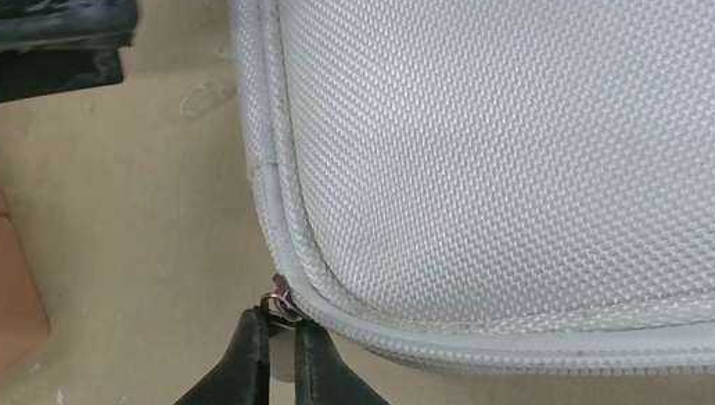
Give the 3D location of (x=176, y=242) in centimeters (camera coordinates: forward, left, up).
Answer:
(24.9, 7.7, -1.7)

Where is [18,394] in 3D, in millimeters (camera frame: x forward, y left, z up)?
(267, 164, -92)

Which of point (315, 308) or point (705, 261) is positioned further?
point (315, 308)

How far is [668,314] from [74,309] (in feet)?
0.803

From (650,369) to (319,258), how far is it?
0.208 feet

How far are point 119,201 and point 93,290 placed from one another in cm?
4.2

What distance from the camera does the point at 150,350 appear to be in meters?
0.245

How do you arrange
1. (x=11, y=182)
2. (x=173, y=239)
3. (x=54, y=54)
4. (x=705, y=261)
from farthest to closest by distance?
(x=11, y=182), (x=173, y=239), (x=54, y=54), (x=705, y=261)

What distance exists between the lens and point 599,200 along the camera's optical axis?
0.353ft

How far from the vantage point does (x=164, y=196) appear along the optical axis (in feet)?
0.837

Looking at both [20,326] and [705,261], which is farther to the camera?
[20,326]

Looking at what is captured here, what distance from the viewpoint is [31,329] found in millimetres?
256

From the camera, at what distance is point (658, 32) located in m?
0.109

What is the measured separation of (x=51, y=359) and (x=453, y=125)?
0.233 m

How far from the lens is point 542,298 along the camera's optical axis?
0.108 meters

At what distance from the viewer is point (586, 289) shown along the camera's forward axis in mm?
106

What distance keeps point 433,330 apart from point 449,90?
4.6cm

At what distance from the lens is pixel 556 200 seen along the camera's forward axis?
11.0cm

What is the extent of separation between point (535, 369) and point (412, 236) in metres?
0.033

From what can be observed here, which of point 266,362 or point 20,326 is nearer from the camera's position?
point 266,362

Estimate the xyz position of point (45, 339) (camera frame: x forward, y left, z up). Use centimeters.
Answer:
(26.5, 14.7, -6.4)

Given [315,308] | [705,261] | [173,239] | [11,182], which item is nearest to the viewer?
[705,261]

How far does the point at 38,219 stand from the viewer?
0.279 meters
